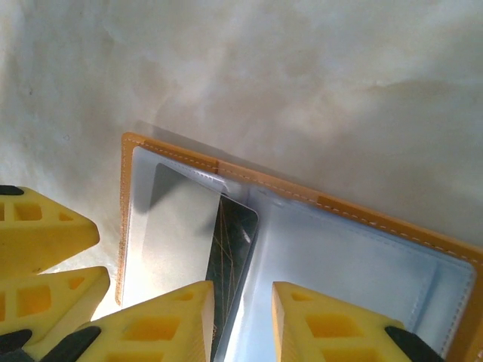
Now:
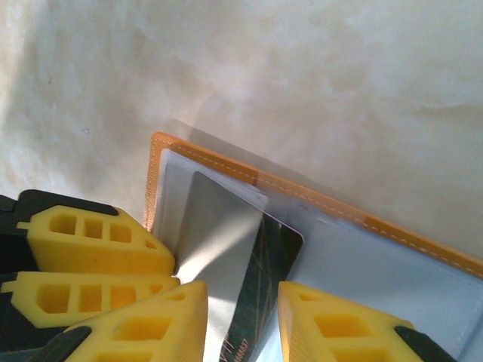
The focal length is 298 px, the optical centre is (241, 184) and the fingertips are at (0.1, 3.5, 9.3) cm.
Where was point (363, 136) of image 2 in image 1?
[317, 119]
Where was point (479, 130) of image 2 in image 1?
[426, 103]
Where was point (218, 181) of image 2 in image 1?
[181, 171]
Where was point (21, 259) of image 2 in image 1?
out of view
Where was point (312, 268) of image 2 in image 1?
[271, 251]
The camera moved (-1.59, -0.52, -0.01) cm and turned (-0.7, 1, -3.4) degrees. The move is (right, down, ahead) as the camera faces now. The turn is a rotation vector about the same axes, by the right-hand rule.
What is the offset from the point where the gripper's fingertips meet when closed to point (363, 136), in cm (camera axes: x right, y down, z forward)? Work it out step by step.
In image 1: (317, 119)
Lens distortion: small
Without the rotation = (317, 119) rotated by (0.7, -1, 3.4) degrees = (315, 120)
Parallax in x = 315 − 363 = -48 px
Pixels from centre = 315 − 241 = 74 px
Depth = (focal length × move right − pixels from centre × move ahead) / parallax = (298 × (-1.59) − 74 × (-0.01)) / (-48) = (-473.82 − (-0.74)) / (-48) = -473.08 / (-48) = 9.9 cm
Right of the camera = (x − centre x) × depth / focal length = (363 − 241) × 9.9 / 298 = 4.1 cm
Down from the camera = (y − centre y) × depth / focal length = (136 − 184) × 9.9 / 298 = -1.6 cm
From the fingertips = (right, down, depth) − fingertips = (4.1, -1.6, 9.9) − (0.1, 3.5, 9.3) = (4.0, -5.1, 0.6) cm
Between the fingers? no
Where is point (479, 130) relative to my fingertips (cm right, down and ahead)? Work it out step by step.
In image 1: (426, 103)
Lens distortion: small
Without the rotation = (426, 103) rotated by (0.7, -1, 3.4) degrees = (424, 111)
Parallax in x = 424 − 479 = -55 px
Pixels from centre = 424 − 241 = 183 px
Depth = (focal length × move right − pixels from centre × move ahead) / parallax = (298 × (-1.59) − 183 × (-0.01)) / (-55) = (-473.82 − (-1.83)) / (-55) = -471.99 / (-55) = 8.6 cm
Right of the camera ≈ 7.0 cm
Down from the camera ≈ -1.6 cm
From the fingertips = (right, down, depth) − fingertips = (7.0, -1.6, 8.6) − (0.1, 3.5, 9.3) = (6.9, -5.1, -0.7) cm
Between the fingers? no
